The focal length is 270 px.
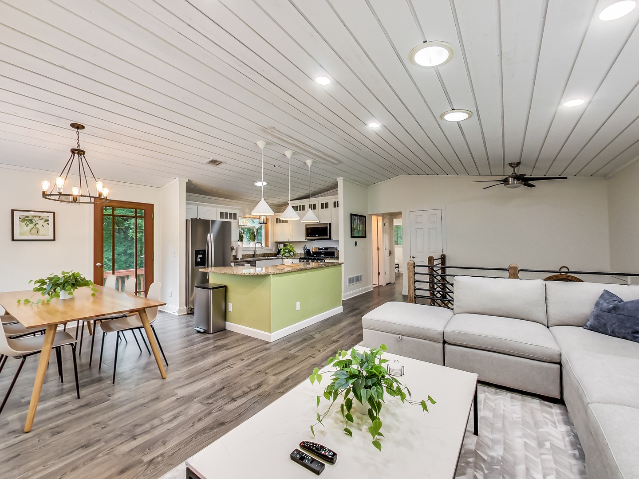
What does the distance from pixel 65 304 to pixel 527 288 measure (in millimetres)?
4664

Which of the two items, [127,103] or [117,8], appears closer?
[117,8]

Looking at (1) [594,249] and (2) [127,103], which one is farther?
(1) [594,249]

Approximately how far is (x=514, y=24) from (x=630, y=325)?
2382 mm

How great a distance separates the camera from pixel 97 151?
11.9 feet

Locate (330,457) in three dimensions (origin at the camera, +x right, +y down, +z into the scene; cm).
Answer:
(4, 86, 109)

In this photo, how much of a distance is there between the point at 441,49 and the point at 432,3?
0.39 metres

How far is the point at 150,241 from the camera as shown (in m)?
5.32

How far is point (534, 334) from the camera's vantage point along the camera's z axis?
2362mm

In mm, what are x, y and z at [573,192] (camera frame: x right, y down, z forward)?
(4565, -841, 4941)

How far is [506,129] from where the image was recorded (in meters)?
3.08

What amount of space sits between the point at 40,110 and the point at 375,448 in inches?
153

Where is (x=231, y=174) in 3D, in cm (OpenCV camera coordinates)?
(-162, -120, 505)

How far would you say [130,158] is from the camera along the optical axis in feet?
13.1

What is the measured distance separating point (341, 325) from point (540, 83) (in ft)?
11.8

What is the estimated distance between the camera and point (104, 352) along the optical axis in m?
3.32

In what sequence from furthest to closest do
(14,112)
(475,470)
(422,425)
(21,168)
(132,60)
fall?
(21,168) > (14,112) > (132,60) > (475,470) > (422,425)

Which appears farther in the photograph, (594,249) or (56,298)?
(594,249)

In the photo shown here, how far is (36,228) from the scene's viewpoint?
4.01m

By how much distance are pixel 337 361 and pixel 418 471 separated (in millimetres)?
561

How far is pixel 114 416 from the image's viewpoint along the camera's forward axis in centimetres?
210

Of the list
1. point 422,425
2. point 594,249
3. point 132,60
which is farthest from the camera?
point 594,249

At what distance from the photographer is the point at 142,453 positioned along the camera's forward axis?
1735 mm
